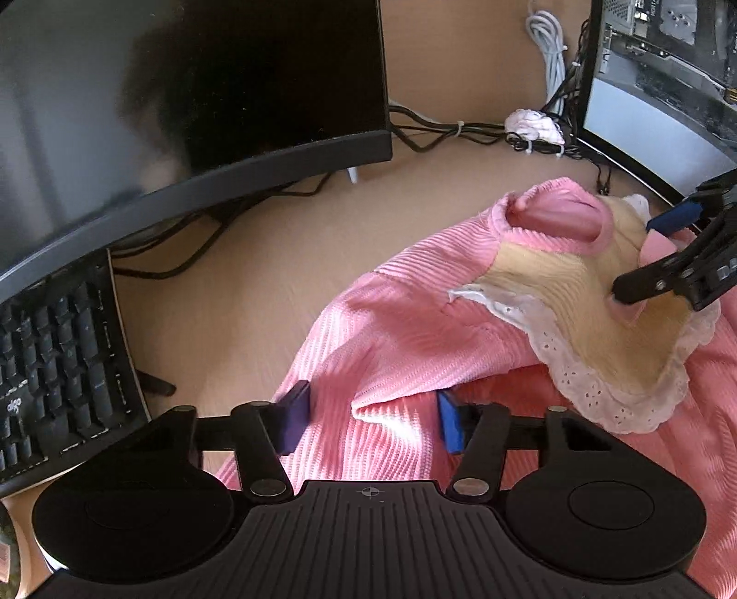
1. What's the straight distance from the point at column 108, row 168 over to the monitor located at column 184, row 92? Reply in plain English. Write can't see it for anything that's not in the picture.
The distance of the point at column 108, row 168 from the monitor located at column 184, row 92 is about 2.0 inches.
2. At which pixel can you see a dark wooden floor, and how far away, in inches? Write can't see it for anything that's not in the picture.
can't see it
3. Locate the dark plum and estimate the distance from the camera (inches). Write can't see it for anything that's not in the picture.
can't see it
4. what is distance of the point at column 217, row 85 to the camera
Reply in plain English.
The depth of the point at column 217, row 85 is 4.7 inches.
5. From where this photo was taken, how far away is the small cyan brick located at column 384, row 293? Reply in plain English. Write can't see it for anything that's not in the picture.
can't see it
